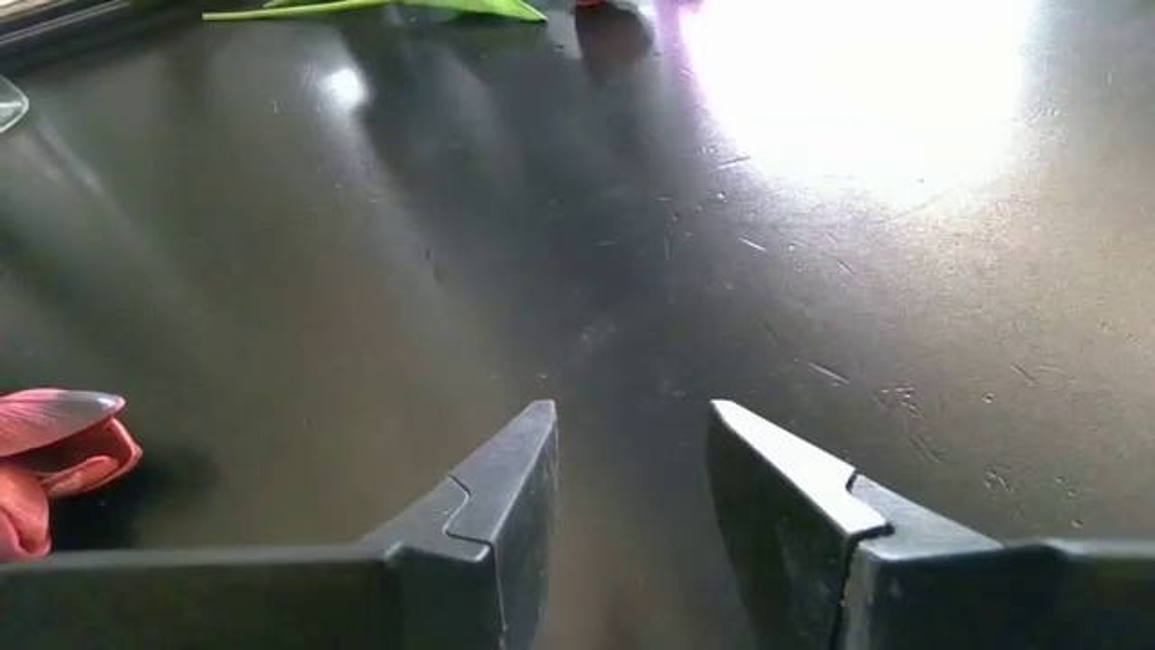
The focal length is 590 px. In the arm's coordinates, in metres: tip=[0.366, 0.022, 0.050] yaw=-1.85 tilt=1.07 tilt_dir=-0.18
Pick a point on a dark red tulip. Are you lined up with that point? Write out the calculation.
Dark red tulip: at (69, 450)
Going straight down, the gripper lands at: (668, 538)
Gap right in the picture ≈ -0.174 m
Gap up in the picture ≈ 0.026 m
Picture right, in the arm's axes = (cos(yaw), sin(yaw)) = (cos(-1.85), sin(-1.85)) = (-0.276, -0.961)
Picture up, in the arm's axes = (-sin(yaw), cos(yaw)) = (0.961, -0.276)
Move = gap right × picture right + gap up × picture up = -0.174 × (-0.276, -0.961) + 0.026 × (0.961, -0.276) = (0.073, 0.160) m
Goal = tip + move = (0.366, 0.022) + (0.073, 0.160) = (0.439, 0.182) m
Distance to move = √(0.073² + 0.160²) = 0.176 m
Lined up (within 0.02 m)? 0.176 ≥ 0.02, so no
